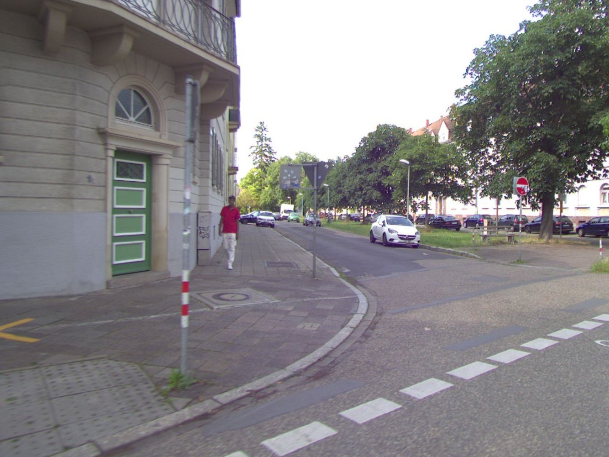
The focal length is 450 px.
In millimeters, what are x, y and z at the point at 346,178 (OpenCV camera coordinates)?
(3937, -4398, 41323)

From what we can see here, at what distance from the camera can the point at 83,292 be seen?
7.84 metres

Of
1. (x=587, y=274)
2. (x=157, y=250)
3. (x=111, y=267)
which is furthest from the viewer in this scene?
(x=587, y=274)

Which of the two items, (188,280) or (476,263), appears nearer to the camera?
(188,280)

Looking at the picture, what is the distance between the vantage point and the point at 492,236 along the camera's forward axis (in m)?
22.3

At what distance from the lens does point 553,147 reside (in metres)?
20.8

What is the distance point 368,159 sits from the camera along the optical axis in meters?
40.8

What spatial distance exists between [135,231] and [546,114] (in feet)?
60.7

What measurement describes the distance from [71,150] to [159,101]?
2265 mm

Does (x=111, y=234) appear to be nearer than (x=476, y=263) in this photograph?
Yes

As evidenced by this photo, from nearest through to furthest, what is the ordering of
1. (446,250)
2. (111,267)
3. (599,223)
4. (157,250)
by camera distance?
(111,267), (157,250), (446,250), (599,223)

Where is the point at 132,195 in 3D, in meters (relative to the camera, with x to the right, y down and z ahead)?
(-3.35, -0.64, 9.31)

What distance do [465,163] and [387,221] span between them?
1210 cm

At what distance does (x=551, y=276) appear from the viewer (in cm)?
1047

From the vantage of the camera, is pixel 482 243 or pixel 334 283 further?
pixel 482 243

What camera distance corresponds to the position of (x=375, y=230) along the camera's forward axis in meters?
23.2

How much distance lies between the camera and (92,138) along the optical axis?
8.12 m

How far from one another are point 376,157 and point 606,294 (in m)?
32.8

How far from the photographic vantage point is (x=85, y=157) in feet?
26.4

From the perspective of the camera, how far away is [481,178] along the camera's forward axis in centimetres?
2658

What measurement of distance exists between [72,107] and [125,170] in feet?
11.4

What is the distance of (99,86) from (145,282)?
349 centimetres

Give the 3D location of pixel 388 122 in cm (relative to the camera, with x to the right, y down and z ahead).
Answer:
(764, -922, 4009)
